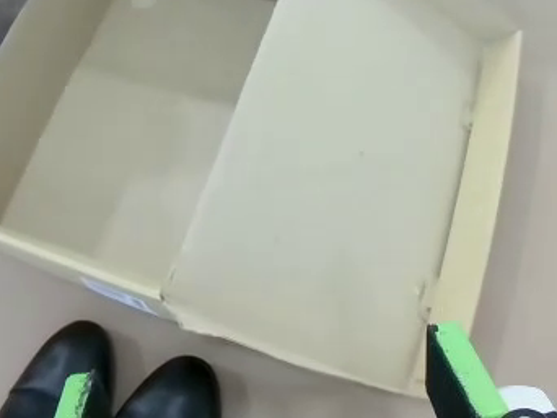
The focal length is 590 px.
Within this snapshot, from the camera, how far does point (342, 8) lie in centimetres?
45.2

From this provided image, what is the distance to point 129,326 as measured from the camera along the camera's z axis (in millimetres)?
471

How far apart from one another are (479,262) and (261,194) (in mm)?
177

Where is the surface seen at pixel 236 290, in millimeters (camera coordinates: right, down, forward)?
(-26, 53, 378)

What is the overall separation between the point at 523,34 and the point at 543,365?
31.7 cm

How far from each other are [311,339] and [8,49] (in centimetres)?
33.2

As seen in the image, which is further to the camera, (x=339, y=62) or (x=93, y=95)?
(x=93, y=95)

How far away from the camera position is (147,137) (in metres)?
0.527

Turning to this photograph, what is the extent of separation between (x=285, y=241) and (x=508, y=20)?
0.986 feet

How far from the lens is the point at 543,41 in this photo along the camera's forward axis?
540 millimetres

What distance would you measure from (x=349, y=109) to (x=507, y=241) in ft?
0.586

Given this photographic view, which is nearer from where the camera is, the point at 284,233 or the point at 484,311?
the point at 284,233

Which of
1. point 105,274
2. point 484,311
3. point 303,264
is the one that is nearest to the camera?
point 105,274

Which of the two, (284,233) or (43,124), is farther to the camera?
(43,124)

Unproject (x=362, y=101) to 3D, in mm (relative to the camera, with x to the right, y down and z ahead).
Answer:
(65, -82, 449)

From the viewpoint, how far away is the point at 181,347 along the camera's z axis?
464 millimetres

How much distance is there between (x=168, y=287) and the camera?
358 mm

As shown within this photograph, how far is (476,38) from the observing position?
531mm

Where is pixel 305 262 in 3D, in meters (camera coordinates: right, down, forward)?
(0.019, 0.037, 0.407)

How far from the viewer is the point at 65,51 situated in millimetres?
529

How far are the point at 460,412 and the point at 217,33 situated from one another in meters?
0.506

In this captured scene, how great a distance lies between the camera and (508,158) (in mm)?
503

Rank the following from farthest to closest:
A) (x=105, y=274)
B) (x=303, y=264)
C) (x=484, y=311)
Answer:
1. (x=484, y=311)
2. (x=303, y=264)
3. (x=105, y=274)
